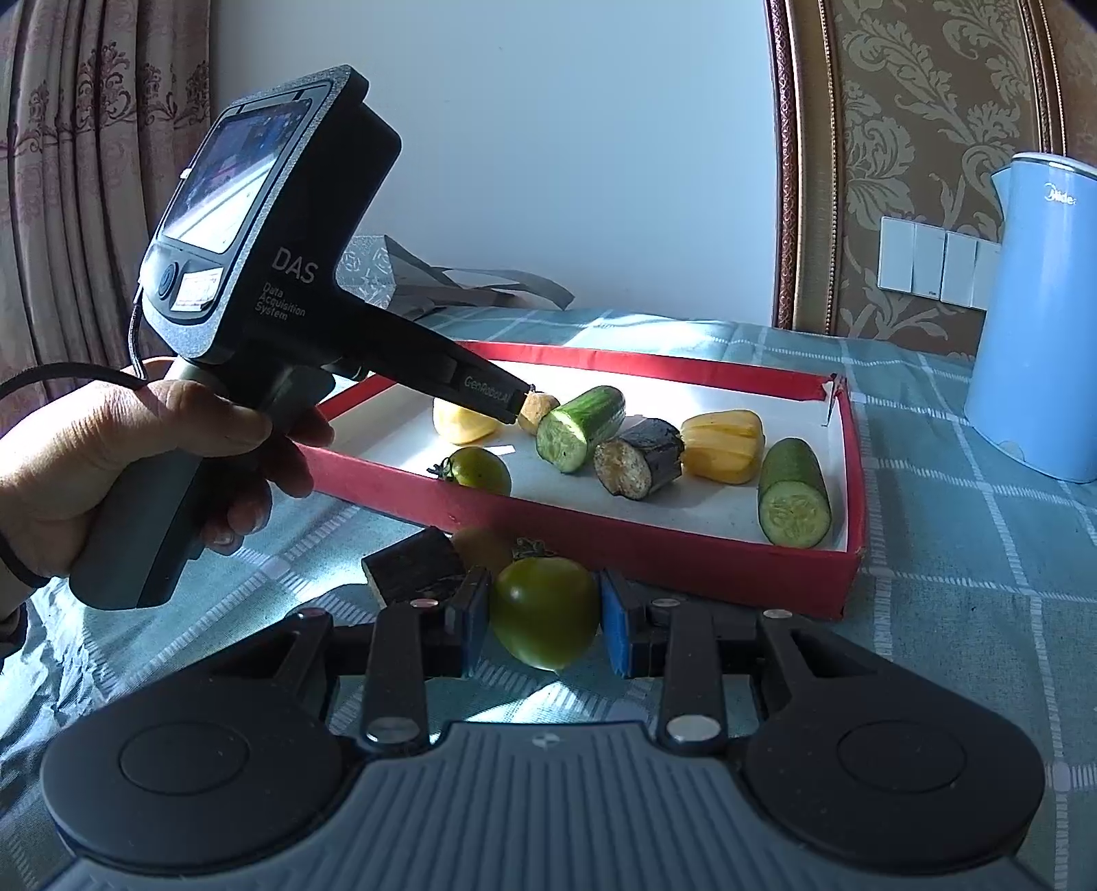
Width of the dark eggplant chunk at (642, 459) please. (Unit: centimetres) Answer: It measures about 3.2 centimetres.
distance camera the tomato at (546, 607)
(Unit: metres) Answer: Roughly 0.126 metres.
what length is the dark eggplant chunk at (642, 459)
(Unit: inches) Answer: I'd say 1.8 inches.
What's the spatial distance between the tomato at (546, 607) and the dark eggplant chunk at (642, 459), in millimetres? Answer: ~128 millimetres
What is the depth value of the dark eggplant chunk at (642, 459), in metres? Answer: 0.240 metres or so.
